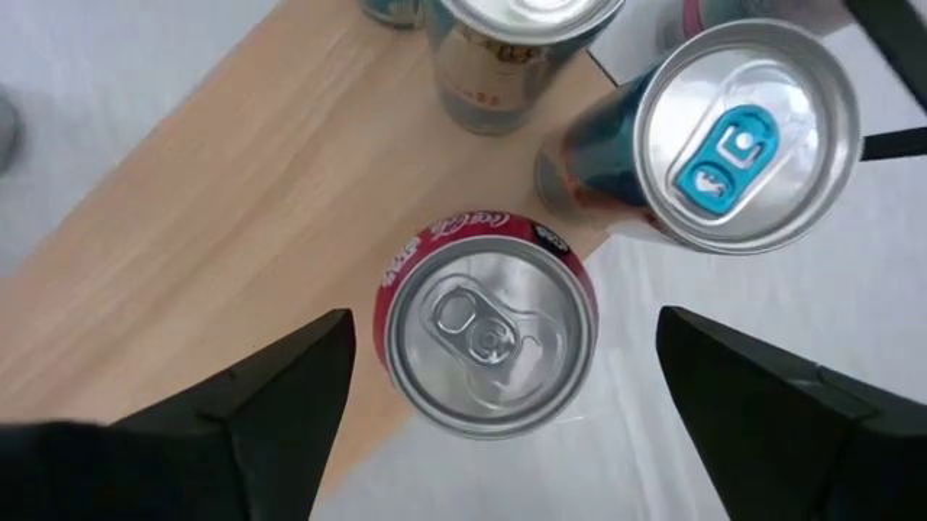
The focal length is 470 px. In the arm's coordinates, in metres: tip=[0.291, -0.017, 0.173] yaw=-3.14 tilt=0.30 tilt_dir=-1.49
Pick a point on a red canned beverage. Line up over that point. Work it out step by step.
Red canned beverage: pixel (487, 313)
Going straight down, the gripper lands at: (505, 328)
Error right in the image ≈ -0.004 m
Error up in the image ≈ 0.004 m
Image right, in the arm's axes = (cos(yaw), sin(yaw)) = (cos(-3.14), sin(-3.14)) = (-1.000, -0.002)
Image up, in the arm's axes = (-sin(yaw), cos(yaw)) = (0.002, -1.000)
Move = error right × image right + error up × image up = -0.004 × (-1.000, -0.002) + 0.004 × (0.002, -1.000) = (0.004, -0.004) m
Target = tip + move = (0.291, -0.017) + (0.004, -0.004) = (0.295, -0.021) m
Distance to move = √(0.004² + (-0.004)²) = 0.006 m
Lined up before the move (within 0.02 m)? 0.006 < 0.02, so yes
